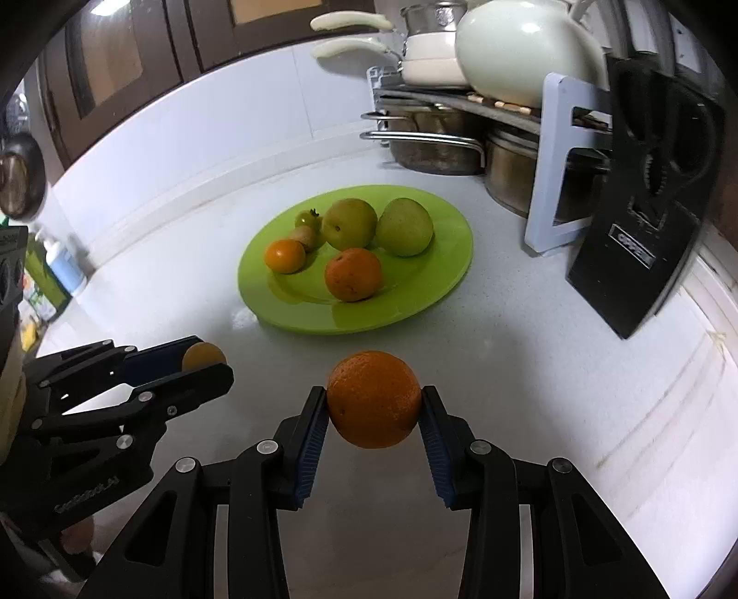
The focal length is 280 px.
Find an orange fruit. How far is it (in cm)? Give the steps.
Position in the image: (372, 387)
Endpoints: (374, 350), (374, 448)
Size in the image = 448 - 350 = 98 px
Real size ≈ 3.8 cm
Depth = focal length · real size / size in the image = 280 · 3.8 / 98 = 10.9 cm
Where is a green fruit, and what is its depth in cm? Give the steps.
Position in the image: (406, 225)
Endpoints: (381, 215), (430, 242)
Size in the image = √((430 - 381)² + (242 - 215)²) = 56 px
Real size ≈ 4.5 cm
Depth = focal length · real size / size in the image = 280 · 4.5 / 56 = 22.5 cm
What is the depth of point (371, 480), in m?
0.139
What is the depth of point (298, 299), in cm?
22.2
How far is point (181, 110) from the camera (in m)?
0.314
